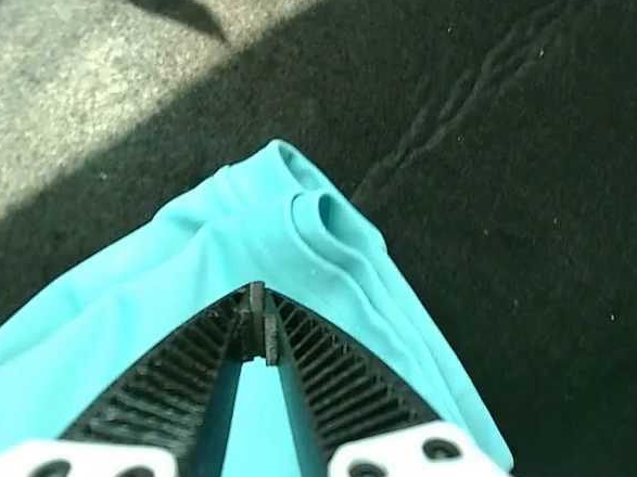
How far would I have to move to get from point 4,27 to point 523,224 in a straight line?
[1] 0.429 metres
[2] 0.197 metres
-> [2] 0.197 metres
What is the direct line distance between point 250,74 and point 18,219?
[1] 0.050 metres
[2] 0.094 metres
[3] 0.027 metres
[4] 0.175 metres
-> [2] 0.094 metres
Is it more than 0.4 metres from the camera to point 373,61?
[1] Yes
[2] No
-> [2] No
